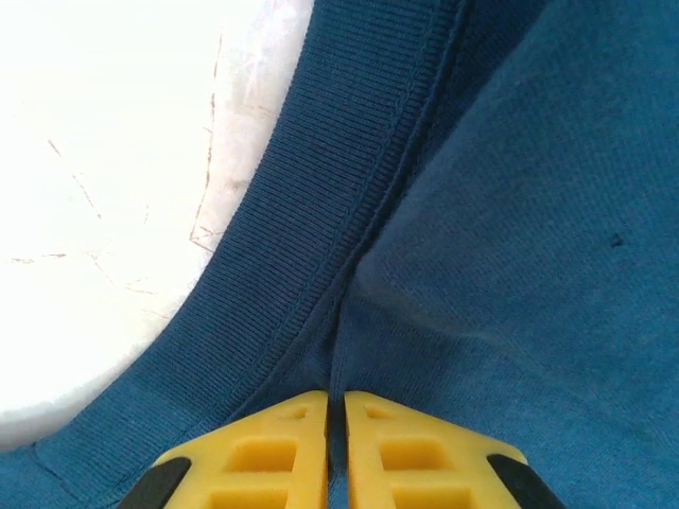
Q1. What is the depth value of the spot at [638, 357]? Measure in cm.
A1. 8.5 centimetres.

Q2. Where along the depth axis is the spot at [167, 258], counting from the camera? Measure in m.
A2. 0.083 metres.

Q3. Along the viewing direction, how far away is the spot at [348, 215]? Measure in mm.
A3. 74 millimetres.

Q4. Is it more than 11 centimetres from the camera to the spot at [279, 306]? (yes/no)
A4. No.

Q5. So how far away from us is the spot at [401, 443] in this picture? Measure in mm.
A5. 70 millimetres.

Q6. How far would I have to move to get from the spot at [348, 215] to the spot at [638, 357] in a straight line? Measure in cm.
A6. 6.7 centimetres.

